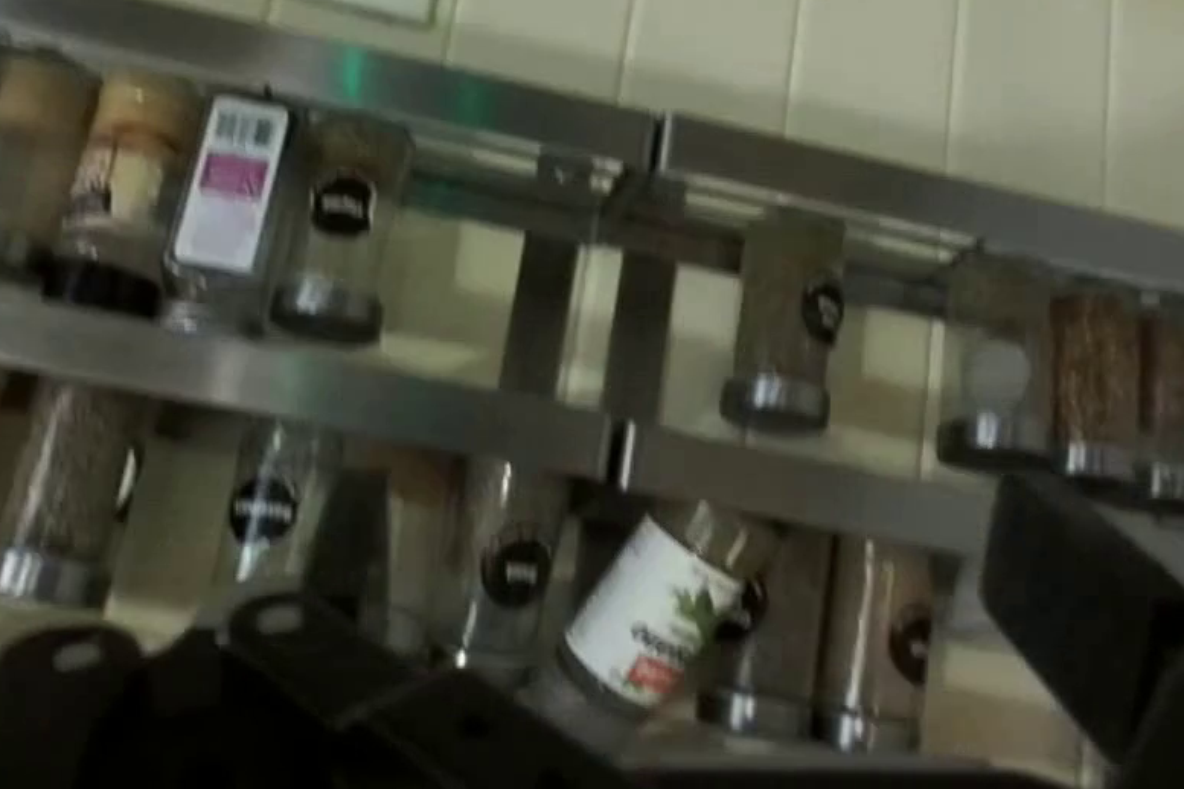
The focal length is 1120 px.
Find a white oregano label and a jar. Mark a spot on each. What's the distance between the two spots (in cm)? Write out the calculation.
White oregano label: pixel (665, 596), depth ~ 40.0 cm
Jar: pixel (773, 390), depth ~ 45.1 cm
Gap in the image plane ~ 9.0 cm
Depth gap = 45.1 - 40.0 = 5.1 cm
Total distance = sqrt(gap in the image plane**2 + depth gap**2) = sqrt(9.0**2 + 5.1**2) = 10.3 cm
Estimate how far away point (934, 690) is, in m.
0.47
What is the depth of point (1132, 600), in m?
0.13
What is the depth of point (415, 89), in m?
0.44
